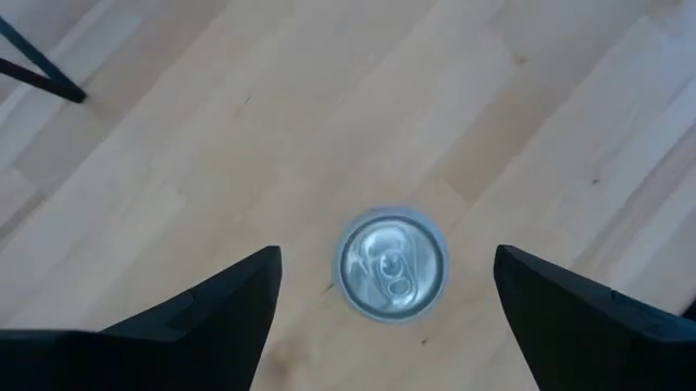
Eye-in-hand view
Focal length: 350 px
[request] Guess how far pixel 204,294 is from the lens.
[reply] 7.3 cm
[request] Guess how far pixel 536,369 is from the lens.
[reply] 8.4 cm
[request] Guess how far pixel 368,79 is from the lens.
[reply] 30.6 cm
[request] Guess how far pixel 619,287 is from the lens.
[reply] 29.0 cm
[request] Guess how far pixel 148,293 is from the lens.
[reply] 30.3 cm
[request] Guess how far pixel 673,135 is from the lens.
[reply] 29.5 cm
